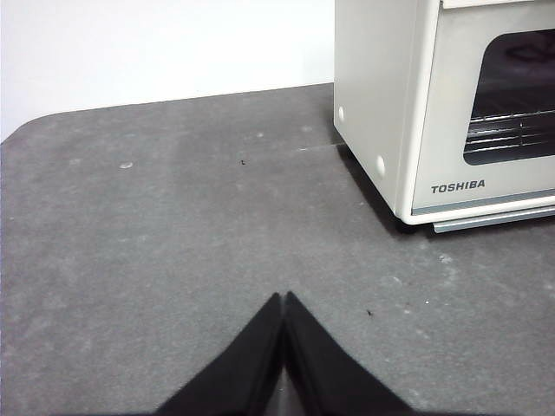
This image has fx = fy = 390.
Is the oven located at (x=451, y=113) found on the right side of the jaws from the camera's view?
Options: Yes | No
Yes
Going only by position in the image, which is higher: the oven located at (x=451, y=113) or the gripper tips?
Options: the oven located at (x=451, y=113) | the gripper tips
the oven located at (x=451, y=113)
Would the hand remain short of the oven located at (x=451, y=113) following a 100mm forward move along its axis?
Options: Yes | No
Yes
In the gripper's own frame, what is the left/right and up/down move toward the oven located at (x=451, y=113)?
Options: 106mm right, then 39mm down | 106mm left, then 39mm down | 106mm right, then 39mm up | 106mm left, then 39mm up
106mm right, then 39mm up
